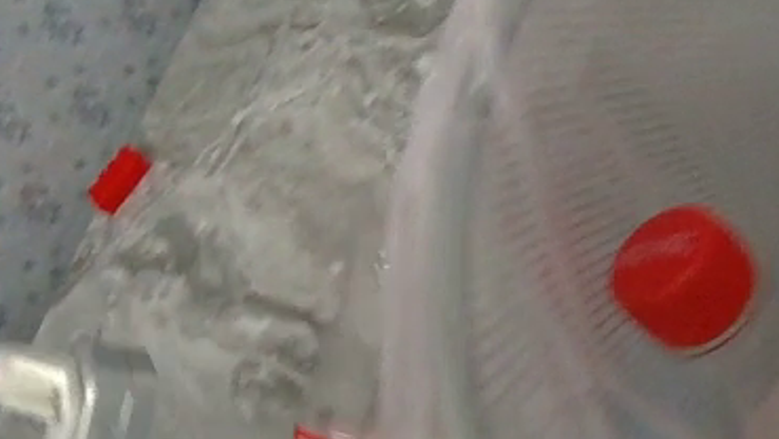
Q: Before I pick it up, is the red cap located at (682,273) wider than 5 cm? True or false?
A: False
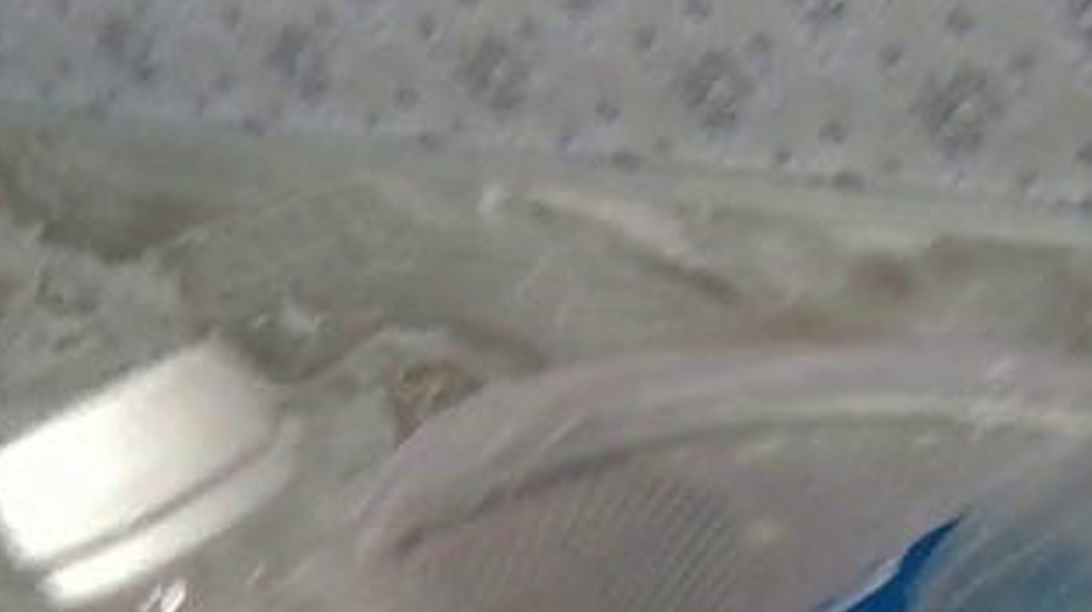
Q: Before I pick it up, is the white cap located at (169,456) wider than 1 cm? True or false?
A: True
